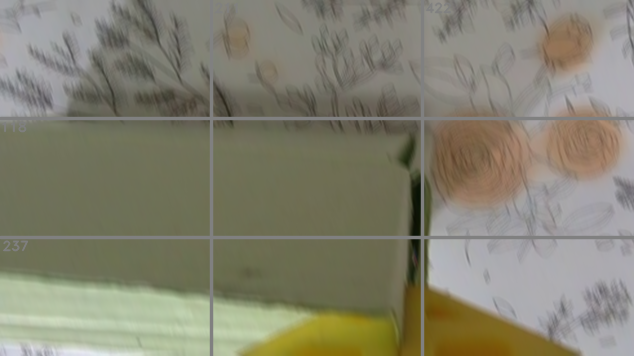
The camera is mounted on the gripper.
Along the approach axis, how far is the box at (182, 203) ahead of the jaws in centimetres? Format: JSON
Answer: {"answer_cm": 0.9}
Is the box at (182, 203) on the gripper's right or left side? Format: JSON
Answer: {"answer": "left"}
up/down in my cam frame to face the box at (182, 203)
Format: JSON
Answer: {"answer": "up"}
